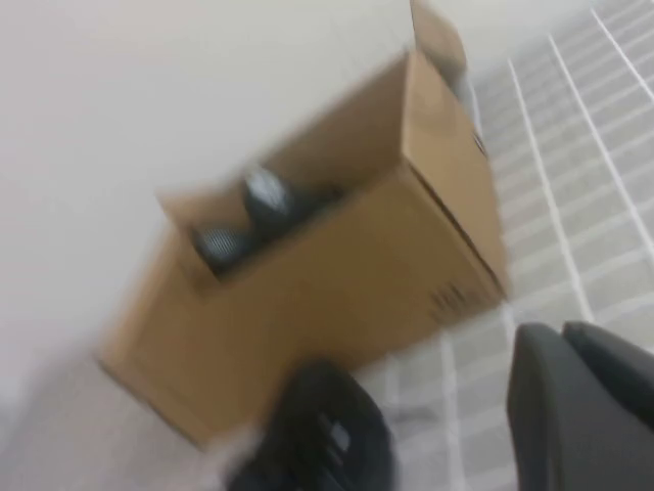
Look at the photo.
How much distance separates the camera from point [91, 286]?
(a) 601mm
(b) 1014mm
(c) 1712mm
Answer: b
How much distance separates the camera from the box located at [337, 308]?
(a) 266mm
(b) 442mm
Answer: b
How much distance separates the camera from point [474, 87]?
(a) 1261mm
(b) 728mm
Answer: b
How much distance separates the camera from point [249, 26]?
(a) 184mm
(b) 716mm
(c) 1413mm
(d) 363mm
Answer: b
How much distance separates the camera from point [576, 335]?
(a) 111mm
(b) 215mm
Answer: a
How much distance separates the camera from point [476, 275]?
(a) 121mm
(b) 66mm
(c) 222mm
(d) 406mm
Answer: d
